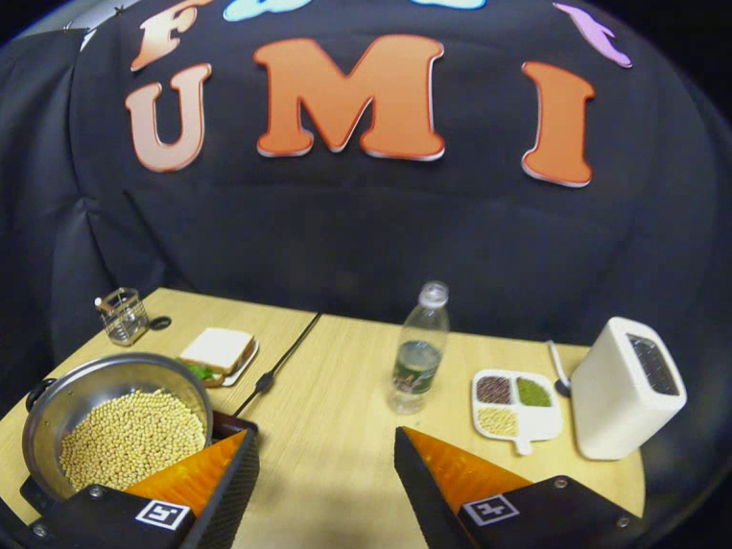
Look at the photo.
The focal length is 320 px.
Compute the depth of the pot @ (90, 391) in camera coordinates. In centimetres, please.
26.0 centimetres
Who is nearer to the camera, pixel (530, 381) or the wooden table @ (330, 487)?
the wooden table @ (330, 487)
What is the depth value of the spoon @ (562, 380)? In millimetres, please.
455 millimetres
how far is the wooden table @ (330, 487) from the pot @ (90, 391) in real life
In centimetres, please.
35.3 centimetres
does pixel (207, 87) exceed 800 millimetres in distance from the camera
nope
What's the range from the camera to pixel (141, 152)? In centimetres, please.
55.8 centimetres
